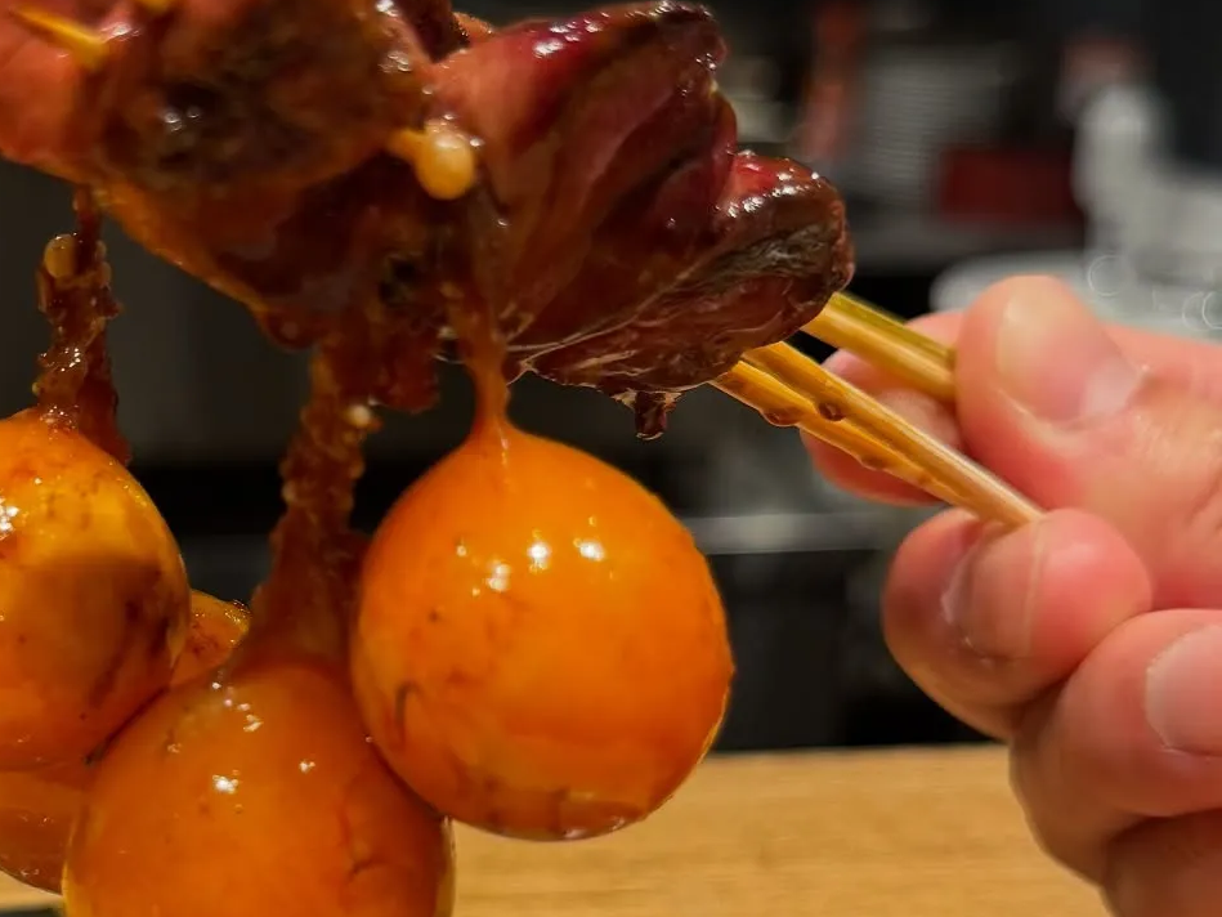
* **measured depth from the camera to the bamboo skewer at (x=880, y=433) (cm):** 25.2
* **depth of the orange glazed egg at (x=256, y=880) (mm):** 217
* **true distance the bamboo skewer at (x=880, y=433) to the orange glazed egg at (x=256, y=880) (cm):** 7.2
